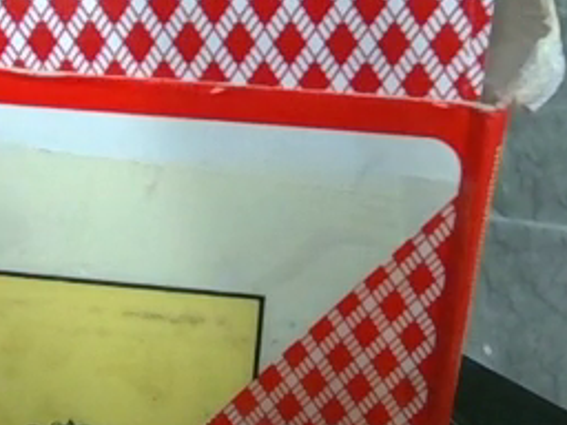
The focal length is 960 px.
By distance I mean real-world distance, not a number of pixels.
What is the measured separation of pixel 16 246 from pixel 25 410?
0.59 inches

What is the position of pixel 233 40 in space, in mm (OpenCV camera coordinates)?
(-4, -13, 73)

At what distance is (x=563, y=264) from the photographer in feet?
1.206

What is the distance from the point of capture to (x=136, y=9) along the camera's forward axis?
2.85 inches

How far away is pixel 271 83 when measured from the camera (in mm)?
74

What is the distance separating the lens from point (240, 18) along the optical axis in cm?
7.3

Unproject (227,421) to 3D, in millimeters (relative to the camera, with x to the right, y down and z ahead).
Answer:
(-5, 18, 82)

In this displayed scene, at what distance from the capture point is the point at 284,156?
0.249 feet

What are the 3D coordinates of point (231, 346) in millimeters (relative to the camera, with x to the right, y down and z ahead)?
(-5, 11, 80)

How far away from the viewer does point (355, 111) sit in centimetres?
7.5

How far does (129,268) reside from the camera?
0.257 ft

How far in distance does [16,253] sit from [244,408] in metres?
0.023

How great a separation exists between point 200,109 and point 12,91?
0.015m

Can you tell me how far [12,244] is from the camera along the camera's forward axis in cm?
7.7

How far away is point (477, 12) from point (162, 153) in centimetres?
2.6

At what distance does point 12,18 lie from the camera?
0.237 feet
